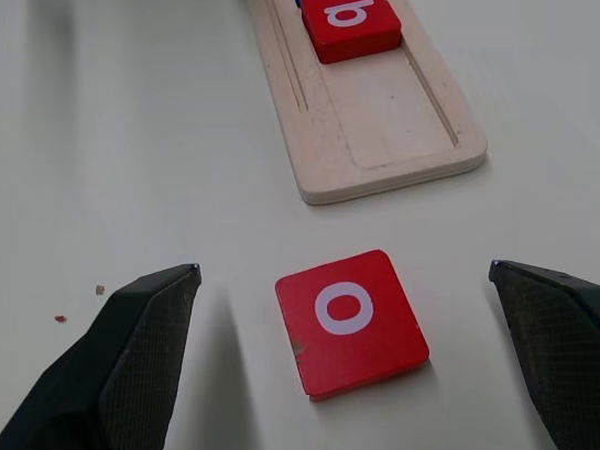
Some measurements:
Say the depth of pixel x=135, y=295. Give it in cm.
7.5

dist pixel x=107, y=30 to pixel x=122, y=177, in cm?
7.8

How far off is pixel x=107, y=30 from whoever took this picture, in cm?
18.5

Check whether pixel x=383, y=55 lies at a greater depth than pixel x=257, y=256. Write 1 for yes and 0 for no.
1

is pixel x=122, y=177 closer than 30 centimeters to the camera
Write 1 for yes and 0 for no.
1

